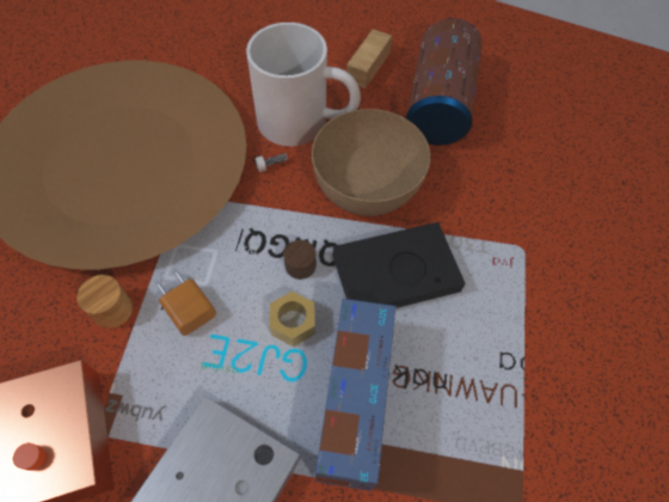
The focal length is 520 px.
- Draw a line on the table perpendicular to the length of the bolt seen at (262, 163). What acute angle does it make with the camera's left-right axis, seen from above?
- approx. 67 degrees
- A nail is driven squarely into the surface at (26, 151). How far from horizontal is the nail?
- approx. 75 degrees
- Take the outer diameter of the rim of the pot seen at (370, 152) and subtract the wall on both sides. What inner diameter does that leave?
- approx. 11 centimetres
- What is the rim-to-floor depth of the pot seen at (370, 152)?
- approx. 4 centimetres
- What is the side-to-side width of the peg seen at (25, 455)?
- approx. 2 centimetres
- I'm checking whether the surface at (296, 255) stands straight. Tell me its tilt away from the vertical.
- approx. 90 degrees
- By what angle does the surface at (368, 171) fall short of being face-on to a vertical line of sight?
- approx. 0 degrees
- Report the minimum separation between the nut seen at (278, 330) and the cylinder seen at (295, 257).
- approx. 2 centimetres
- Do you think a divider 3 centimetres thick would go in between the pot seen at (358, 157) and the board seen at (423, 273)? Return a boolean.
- false
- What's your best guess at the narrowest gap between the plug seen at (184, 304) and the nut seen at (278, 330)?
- approx. 5 centimetres
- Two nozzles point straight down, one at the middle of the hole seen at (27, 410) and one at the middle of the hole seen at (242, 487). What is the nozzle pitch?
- approx. 17 centimetres
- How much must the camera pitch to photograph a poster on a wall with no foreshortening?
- approx. 60 degrees
